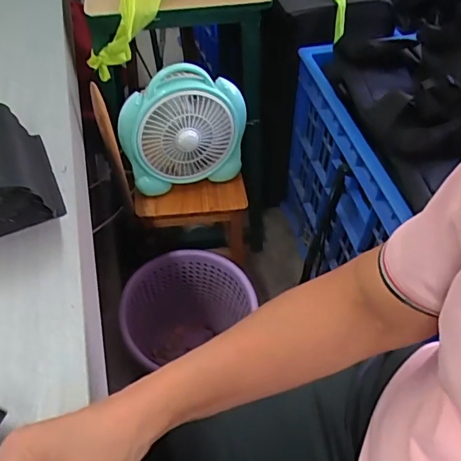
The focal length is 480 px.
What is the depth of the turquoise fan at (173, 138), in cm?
93.9
